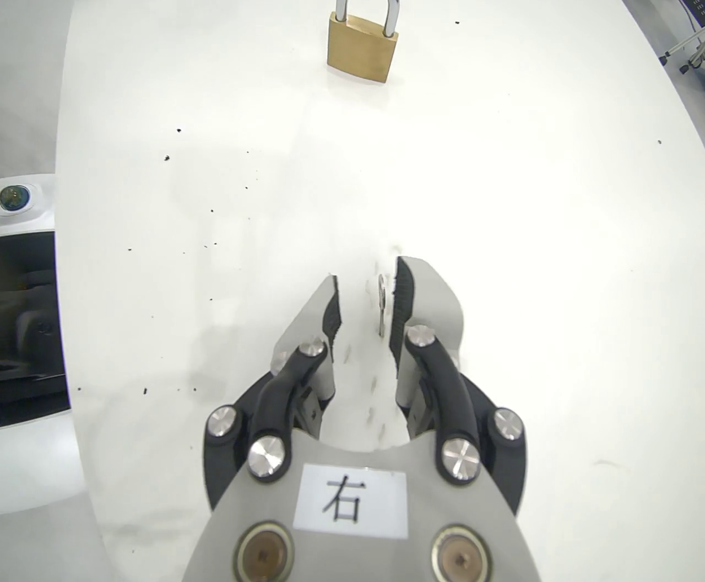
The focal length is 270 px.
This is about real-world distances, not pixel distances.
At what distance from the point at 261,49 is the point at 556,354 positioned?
28.6 centimetres

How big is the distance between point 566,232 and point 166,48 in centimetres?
31.0

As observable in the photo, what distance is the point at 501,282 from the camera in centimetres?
16.6

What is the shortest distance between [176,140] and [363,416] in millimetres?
200

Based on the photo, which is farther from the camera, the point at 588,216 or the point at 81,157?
the point at 588,216

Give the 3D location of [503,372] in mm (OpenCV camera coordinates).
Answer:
(88, 54, 156)

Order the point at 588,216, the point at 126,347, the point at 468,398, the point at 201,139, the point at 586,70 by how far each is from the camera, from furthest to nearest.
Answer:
the point at 586,70, the point at 588,216, the point at 201,139, the point at 126,347, the point at 468,398

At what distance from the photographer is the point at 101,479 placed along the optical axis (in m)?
0.12

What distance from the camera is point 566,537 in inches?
5.68

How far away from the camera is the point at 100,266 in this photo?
0.460 ft

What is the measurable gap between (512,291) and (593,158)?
0.14 m

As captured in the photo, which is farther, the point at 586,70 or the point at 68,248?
the point at 586,70

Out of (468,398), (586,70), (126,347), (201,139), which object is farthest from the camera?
(586,70)

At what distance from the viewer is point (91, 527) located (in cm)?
11.8

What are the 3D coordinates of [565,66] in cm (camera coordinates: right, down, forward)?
(18.3, -18.6, 21.3)

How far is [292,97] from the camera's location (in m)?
0.17

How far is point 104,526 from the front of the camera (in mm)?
119

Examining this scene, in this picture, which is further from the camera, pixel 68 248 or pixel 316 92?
pixel 316 92

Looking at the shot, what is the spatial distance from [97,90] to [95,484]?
240 millimetres

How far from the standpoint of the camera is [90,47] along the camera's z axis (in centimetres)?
16.4

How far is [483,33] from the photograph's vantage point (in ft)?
0.68

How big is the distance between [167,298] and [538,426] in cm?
22.7

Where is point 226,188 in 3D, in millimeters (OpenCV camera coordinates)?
(-78, -56, 156)
